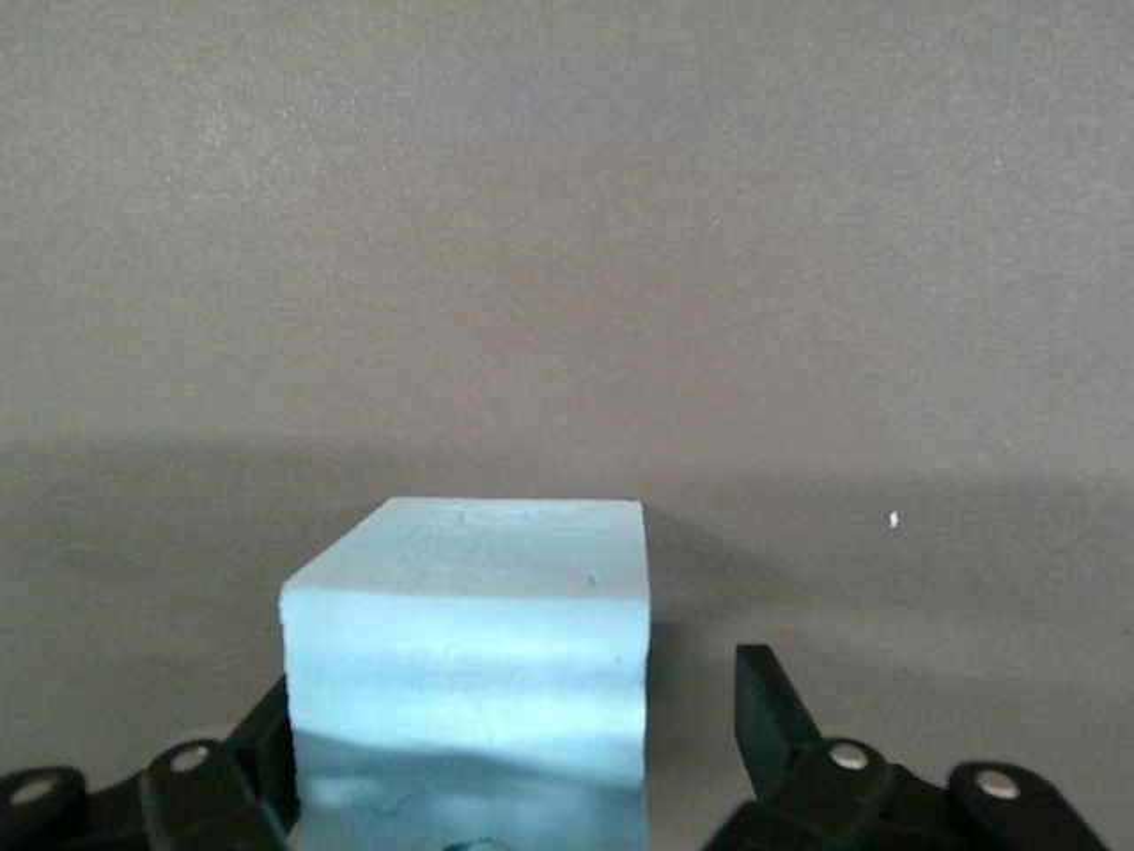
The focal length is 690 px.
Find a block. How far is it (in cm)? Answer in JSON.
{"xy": [466, 639], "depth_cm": 10.5}
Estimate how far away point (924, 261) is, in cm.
15.2
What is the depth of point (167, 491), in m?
0.165
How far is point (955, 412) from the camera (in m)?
0.157
